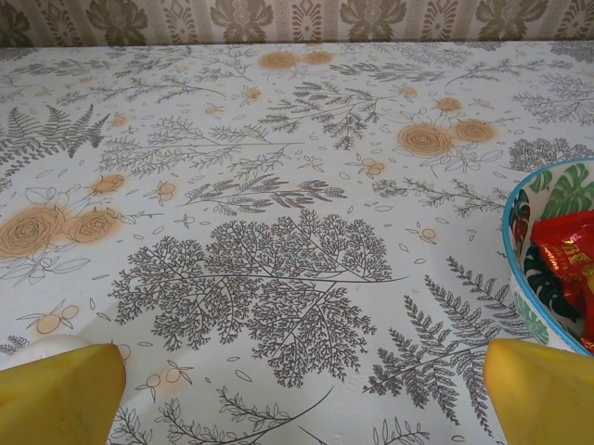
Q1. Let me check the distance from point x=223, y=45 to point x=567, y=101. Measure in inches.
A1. 13.4

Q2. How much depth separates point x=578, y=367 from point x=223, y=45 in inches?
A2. 12.9

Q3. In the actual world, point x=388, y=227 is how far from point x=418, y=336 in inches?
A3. 2.8

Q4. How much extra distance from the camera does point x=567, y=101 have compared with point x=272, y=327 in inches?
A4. 4.7

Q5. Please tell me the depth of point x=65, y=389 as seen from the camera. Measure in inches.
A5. 2.9

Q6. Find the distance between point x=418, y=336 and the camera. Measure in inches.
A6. 7.0

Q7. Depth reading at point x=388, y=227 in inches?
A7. 8.8

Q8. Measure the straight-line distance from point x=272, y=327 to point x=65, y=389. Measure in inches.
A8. 4.6

